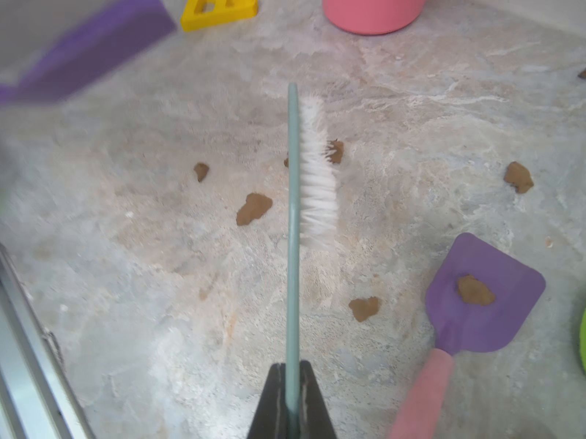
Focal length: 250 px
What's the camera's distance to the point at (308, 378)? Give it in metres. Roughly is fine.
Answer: 0.08 m
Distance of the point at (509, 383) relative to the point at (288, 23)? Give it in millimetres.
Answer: 527 mm
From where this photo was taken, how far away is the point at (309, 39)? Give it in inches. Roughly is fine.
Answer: 16 in
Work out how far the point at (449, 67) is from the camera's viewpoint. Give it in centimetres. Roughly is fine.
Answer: 36 cm
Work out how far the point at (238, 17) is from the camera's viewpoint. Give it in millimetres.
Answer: 450 mm
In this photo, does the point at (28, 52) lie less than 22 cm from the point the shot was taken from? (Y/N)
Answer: N
